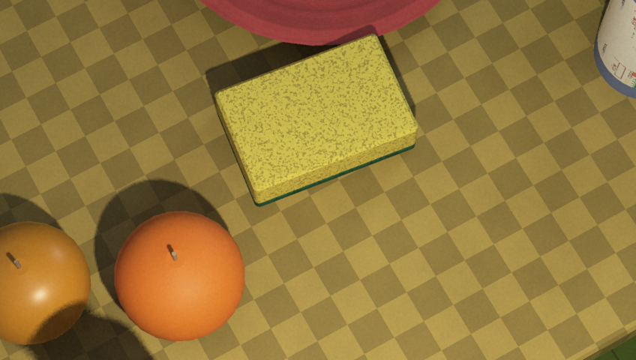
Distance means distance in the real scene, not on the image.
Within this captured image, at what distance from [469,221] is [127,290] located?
214mm

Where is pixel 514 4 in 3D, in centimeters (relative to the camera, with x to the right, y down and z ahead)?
(12.4, -11.1, 105.3)

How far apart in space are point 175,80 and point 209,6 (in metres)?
0.051

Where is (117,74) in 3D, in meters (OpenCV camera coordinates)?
(-0.125, -0.066, 1.036)

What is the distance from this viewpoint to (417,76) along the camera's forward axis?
3.400 feet

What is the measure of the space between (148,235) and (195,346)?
0.083 meters

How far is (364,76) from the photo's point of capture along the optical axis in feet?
3.284

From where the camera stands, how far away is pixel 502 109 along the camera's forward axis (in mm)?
1029

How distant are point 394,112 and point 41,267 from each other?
0.228 metres

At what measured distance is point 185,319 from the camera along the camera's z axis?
0.927 m

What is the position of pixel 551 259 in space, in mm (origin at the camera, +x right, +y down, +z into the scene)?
(140, 48, 997)

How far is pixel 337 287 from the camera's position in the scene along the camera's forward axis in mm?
991

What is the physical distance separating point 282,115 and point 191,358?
0.154 metres

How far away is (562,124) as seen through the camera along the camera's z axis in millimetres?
1026

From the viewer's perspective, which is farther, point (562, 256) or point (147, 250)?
point (562, 256)

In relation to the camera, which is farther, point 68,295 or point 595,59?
point 595,59

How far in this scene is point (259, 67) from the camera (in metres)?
1.038

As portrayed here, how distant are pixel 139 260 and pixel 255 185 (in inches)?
3.54

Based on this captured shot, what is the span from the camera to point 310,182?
39.44 inches

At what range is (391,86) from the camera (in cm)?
99.9
